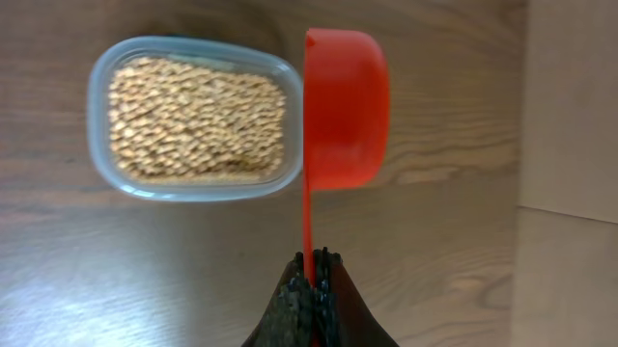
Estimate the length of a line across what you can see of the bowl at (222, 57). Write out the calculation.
Actual size: about 12.1 cm
Opposite edges: (195, 39), (195, 200)
Size in pixels = 200 - 39 = 161 px
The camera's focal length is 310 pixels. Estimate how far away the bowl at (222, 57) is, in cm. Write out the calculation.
Depth = focal length * actual size / size in pixels = 310 * 12.1 / 161 = 23.3 cm
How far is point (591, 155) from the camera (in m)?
0.464
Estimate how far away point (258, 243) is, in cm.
34.1
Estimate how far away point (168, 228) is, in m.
0.300
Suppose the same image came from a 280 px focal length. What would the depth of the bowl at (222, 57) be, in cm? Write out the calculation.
Depth = focal length * actual size / size in pixels = 280 * 12.1 / 161 = 21.0 cm
